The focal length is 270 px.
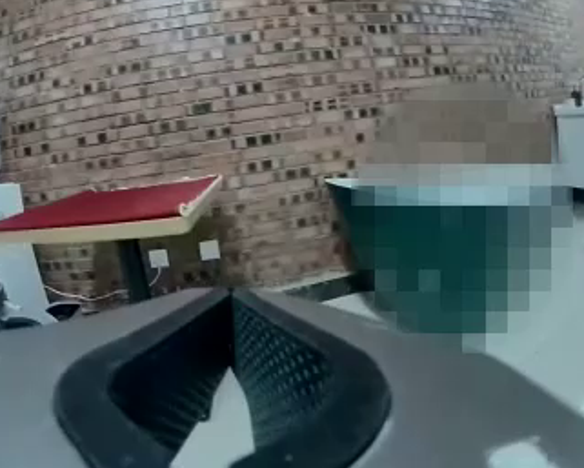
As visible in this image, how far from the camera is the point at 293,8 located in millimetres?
995

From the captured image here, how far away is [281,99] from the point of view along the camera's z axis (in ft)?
3.683

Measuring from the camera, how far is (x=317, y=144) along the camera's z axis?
1235 millimetres

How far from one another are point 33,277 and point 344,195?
1.366 meters

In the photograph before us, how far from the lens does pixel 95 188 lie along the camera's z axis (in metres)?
1.034

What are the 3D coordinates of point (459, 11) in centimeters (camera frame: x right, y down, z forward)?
(109.8, -122.1, 122.5)

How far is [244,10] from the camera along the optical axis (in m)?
0.942

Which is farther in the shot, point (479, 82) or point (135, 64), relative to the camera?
point (479, 82)

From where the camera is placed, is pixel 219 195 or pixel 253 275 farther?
pixel 253 275

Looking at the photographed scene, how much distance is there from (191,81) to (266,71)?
0.340 metres

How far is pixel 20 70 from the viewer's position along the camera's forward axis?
2.411ft

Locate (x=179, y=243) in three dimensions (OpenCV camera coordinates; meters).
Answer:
(-0.511, 0.059, 1.214)

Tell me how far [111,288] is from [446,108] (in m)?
2.005

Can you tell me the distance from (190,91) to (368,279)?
129.3 cm

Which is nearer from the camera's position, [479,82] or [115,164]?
[115,164]

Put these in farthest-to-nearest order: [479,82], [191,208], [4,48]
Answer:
[479,82], [4,48], [191,208]

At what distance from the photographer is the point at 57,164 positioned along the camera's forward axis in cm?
94.7

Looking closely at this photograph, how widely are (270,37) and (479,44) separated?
1.352 meters

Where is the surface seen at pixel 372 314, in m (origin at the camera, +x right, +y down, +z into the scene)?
(0.378, 0.383, 1.350)

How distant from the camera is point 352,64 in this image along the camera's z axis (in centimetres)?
115.6

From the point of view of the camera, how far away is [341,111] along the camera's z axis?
3.989 feet

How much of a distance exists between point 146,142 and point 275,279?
0.894 meters

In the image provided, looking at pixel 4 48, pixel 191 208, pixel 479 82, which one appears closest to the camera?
pixel 191 208
